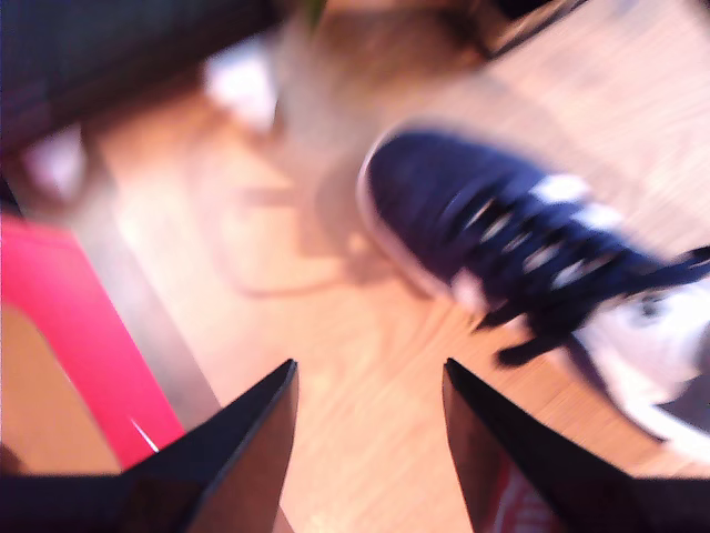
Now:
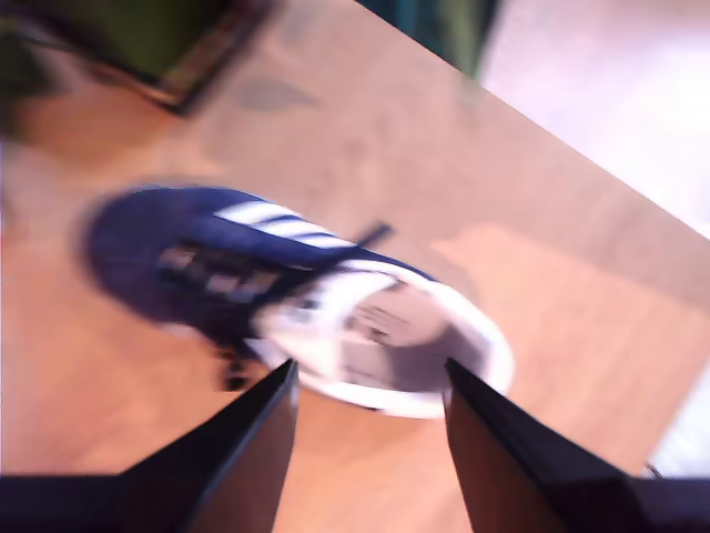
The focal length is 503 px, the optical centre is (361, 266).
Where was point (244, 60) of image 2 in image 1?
[555, 27]
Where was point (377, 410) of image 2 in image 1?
[661, 441]
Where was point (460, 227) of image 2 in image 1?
out of view
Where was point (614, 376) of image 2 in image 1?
out of view
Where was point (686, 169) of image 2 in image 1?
out of view
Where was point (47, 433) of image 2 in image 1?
[260, 338]
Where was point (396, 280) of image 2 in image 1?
out of view
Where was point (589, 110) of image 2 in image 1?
out of view
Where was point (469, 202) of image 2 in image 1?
out of view
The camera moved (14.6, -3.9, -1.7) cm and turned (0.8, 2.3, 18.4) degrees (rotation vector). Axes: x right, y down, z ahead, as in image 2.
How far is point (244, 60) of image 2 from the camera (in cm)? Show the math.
In image 1: (555, 27)
Lens distortion: small
Without the rotation = (555, 27) rotated by (-0.8, -2.3, -18.4) degrees = (449, -7)
Parallax in x = 449 - 244 = 205 px
Pixels from centre = 449 - 361 = 88 px
Depth = (focal length * move right - pixels from centre * move ahead) / parallax = (503 * 14.6 - 88 * (-1.7)) / 205 = (7343.8 - (-149.6)) / 205 = 7493.4 / 205 = 36.6 cm
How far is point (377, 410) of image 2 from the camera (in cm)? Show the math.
In image 1: (661, 441)
Lens distortion: small
Without the rotation = (661, 441) rotated by (-0.8, -2.3, -18.4) degrees = (675, 346)
Parallax in x = 675 - 377 = 298 px
Pixels from centre = 675 - 361 = 314 px
Depth = (focal length * move right - pixels from centre * move ahead) / parallax = (503 * 14.6 - 314 * (-1.7)) / 298 = (7343.8 - (-533.8)) / 298 = 7877.6 / 298 = 26.4 cm
